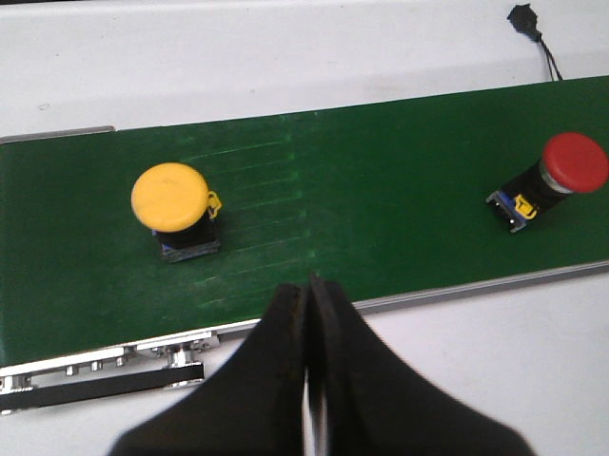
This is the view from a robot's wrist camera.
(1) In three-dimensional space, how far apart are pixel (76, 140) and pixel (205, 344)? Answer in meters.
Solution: 0.16
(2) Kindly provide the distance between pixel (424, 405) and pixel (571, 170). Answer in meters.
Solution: 0.23
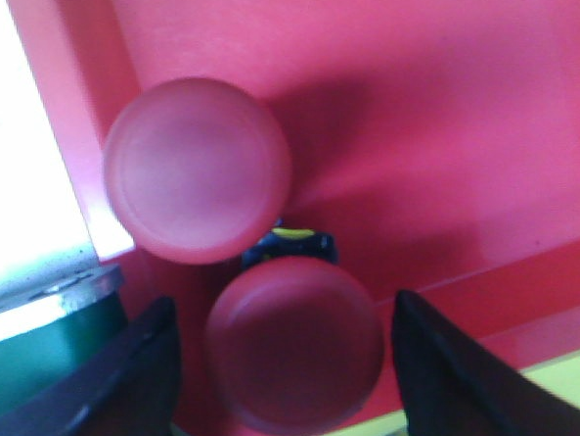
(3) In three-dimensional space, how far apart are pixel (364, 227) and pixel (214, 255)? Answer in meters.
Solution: 0.09
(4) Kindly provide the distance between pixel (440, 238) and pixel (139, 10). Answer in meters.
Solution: 0.14
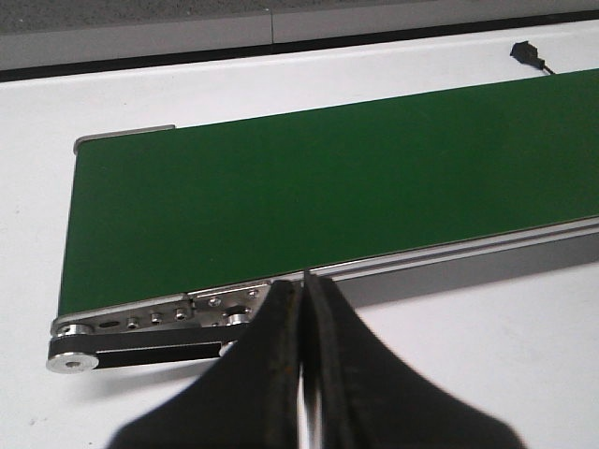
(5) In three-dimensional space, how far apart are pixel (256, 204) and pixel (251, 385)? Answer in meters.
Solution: 0.26
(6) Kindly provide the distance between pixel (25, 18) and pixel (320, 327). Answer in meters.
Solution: 0.52
